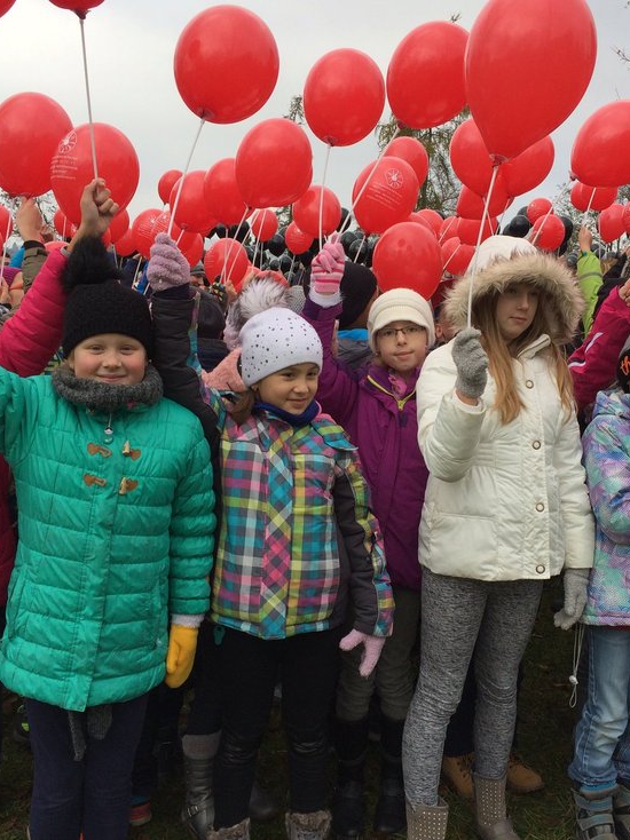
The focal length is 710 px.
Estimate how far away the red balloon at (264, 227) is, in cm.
680.5
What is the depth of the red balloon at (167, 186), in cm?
814.8
